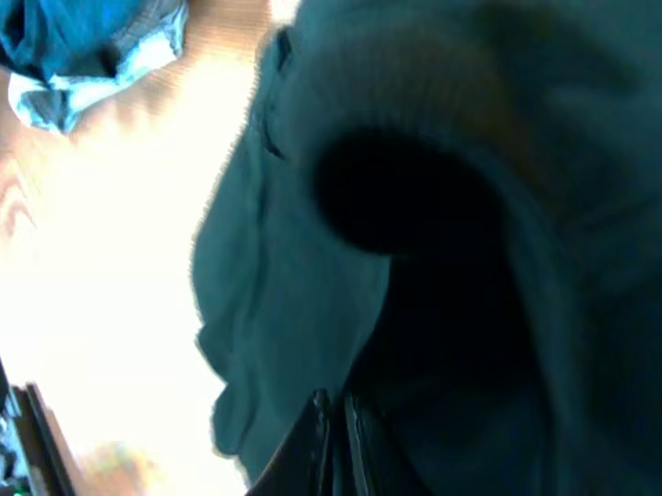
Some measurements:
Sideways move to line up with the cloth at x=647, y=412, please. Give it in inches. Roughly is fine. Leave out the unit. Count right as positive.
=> +3
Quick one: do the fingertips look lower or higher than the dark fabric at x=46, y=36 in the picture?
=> lower
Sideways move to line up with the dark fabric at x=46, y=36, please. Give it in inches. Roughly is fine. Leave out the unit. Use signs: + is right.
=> -8
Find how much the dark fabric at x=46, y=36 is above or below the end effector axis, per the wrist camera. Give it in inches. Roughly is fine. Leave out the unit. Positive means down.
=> -3
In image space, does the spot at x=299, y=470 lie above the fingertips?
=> no
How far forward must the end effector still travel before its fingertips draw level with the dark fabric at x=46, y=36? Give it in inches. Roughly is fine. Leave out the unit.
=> 10
